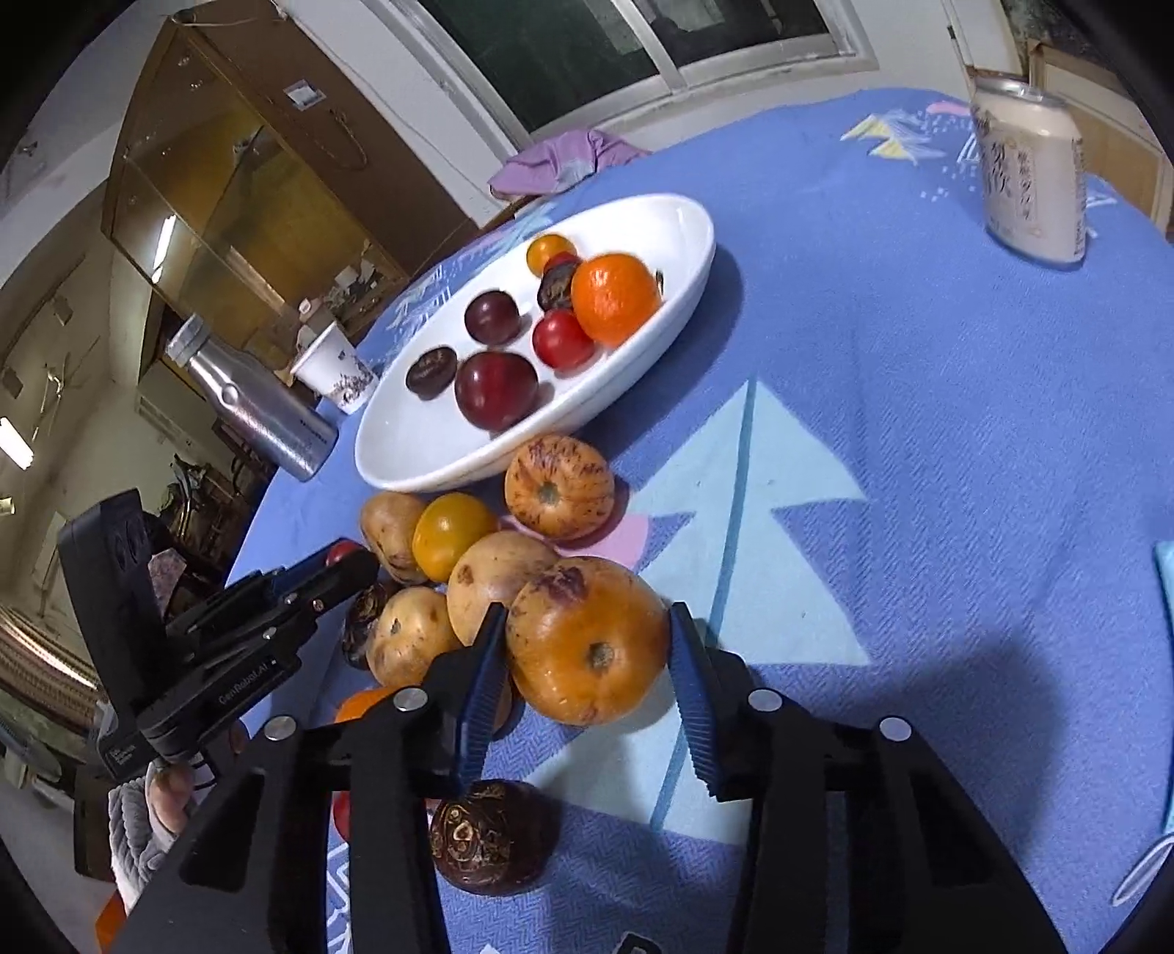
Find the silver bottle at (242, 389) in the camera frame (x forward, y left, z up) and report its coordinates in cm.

(33.1, 33.4, 10.7)

